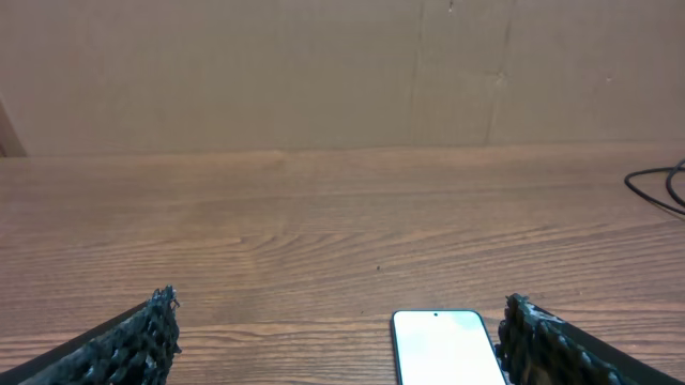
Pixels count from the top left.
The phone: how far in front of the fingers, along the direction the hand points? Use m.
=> Approx. 0.122 m.
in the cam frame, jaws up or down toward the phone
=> Down.
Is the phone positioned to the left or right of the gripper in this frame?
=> Right.
